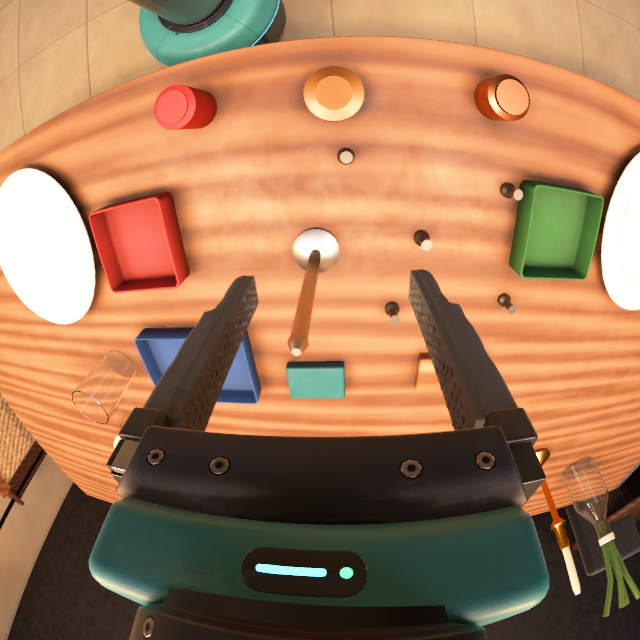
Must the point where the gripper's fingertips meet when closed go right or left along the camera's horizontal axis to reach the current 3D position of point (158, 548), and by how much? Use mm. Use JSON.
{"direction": "left", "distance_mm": 34}

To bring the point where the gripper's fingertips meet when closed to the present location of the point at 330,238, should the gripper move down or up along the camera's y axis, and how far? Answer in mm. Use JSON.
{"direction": "up", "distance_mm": 69}

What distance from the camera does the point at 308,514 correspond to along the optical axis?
0.048 metres

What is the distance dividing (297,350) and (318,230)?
177mm

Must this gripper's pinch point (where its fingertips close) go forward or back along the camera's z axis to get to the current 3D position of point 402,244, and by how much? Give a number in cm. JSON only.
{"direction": "forward", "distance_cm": 17.6}

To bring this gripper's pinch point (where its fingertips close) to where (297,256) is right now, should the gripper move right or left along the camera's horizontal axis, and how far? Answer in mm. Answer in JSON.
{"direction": "left", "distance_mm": 31}

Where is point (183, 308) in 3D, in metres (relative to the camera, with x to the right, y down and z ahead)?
(-0.183, -0.015, 0.406)

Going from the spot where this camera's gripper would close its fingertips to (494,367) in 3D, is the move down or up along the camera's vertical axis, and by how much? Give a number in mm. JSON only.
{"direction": "down", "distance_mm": 33}

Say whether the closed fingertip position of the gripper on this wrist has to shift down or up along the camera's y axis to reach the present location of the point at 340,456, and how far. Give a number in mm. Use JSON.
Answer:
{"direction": "down", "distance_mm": 44}

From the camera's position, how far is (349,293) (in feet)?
1.250

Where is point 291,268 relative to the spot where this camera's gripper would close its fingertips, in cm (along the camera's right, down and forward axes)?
(-3.9, -4.2, 20.1)

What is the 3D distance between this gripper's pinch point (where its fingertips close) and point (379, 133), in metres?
0.210

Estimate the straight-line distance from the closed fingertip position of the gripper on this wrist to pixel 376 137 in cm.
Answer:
20.8

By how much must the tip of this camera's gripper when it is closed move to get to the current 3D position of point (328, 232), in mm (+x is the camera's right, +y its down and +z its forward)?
(3, -76, 168)

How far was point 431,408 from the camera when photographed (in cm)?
48.1

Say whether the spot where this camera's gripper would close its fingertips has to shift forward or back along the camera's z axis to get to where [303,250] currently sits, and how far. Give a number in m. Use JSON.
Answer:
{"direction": "forward", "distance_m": 0.174}

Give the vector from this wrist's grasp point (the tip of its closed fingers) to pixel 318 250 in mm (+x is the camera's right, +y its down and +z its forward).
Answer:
(-8, -56, 169)

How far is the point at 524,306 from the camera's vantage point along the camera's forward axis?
37.3 cm
